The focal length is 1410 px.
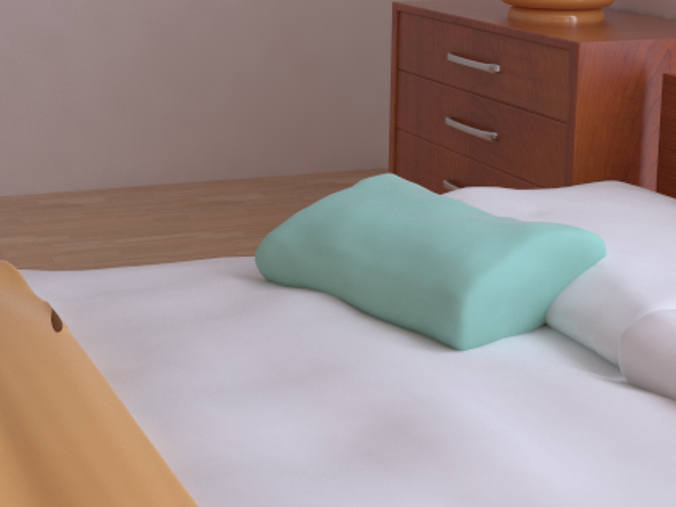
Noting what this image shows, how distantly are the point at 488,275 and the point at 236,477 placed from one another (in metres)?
0.59

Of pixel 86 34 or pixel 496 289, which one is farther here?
pixel 86 34

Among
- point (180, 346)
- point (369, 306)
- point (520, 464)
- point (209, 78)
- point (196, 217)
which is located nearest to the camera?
point (520, 464)

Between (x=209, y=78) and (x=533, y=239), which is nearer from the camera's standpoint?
(x=533, y=239)

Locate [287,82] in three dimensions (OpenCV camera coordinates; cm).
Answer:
(-15, -52, 426)

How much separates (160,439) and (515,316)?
603 mm

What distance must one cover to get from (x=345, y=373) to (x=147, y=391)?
0.25m

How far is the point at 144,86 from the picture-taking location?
409 cm

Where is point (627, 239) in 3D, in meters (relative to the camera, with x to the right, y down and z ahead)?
(0.44, -0.02, 2.20)

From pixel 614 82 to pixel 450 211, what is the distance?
708 millimetres

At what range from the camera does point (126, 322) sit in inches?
79.5

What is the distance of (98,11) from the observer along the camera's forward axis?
398 cm

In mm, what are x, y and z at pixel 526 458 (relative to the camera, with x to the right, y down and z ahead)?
(203, 220, 1568)

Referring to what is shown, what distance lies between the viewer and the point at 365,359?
1.83 meters

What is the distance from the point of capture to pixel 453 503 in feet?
4.87

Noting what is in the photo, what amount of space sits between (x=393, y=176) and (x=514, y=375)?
0.57 metres

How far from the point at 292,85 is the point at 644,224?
7.03 feet

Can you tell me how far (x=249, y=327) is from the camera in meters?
1.96

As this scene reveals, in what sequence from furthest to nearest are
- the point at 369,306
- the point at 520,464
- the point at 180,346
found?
the point at 369,306 → the point at 180,346 → the point at 520,464

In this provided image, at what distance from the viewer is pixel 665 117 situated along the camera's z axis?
2688mm

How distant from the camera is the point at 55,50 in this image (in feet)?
13.0

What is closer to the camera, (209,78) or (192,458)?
(192,458)

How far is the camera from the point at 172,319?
2.01m
